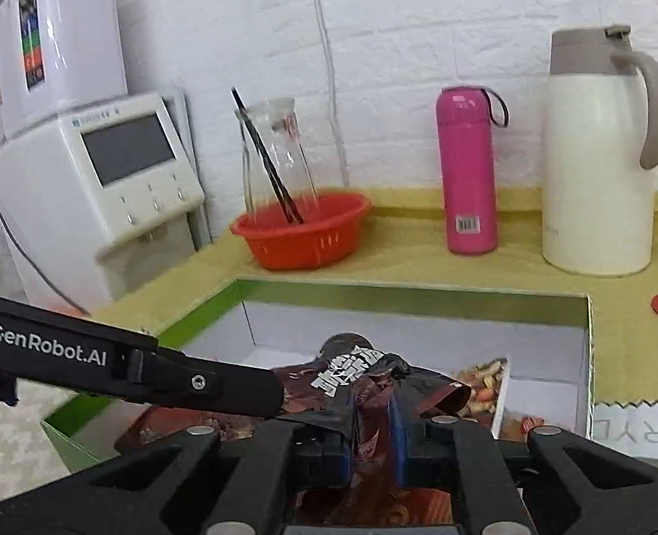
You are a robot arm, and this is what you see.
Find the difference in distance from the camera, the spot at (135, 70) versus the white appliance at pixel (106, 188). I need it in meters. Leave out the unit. 0.158
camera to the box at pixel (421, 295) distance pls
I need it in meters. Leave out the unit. 0.316
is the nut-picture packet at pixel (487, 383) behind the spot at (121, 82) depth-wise no
